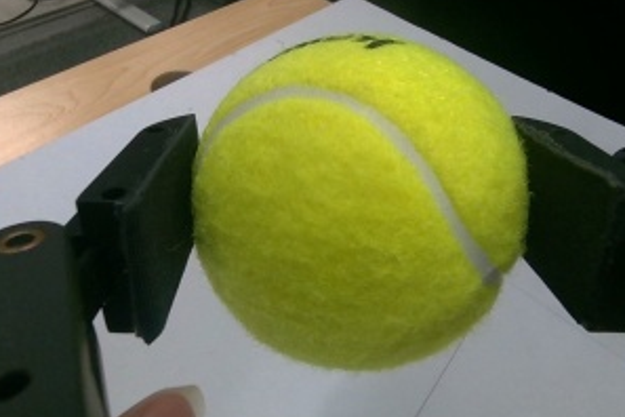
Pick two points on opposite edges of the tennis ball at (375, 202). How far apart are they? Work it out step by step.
True size ≈ 6.7 cm
Edge pixels: (194, 202), (527, 202)
Apparent size = 527 − 194 = 333 px
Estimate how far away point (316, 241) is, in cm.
8.0
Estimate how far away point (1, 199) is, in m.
0.288
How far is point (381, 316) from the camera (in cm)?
8.3
